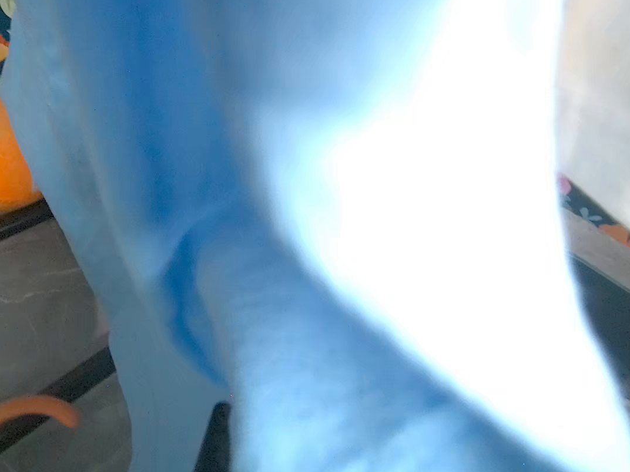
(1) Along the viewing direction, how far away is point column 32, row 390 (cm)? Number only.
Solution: 27.4
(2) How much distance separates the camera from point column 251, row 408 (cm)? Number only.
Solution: 8.4
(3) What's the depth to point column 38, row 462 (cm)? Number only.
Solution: 25.4
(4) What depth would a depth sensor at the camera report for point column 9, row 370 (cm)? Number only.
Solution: 27.6
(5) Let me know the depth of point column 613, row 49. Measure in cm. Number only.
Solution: 11.9
